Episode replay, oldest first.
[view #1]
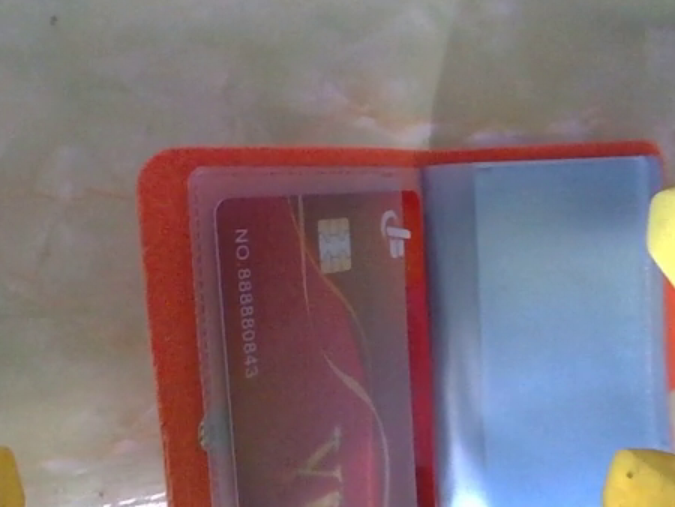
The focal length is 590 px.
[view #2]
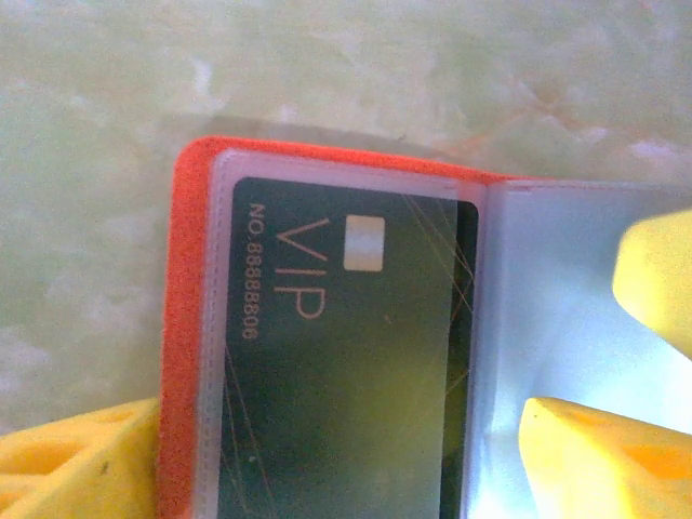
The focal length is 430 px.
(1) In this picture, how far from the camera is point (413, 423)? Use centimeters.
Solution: Approximately 9.0 centimeters
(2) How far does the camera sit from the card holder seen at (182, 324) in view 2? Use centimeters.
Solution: Approximately 7.6 centimeters
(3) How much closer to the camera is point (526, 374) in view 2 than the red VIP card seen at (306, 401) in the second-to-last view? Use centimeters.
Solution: 2.1 centimeters
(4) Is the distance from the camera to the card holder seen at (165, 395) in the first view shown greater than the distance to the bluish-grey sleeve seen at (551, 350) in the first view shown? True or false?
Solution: False
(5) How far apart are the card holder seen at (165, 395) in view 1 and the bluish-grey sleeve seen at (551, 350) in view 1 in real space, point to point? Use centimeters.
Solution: Approximately 10.2 centimeters
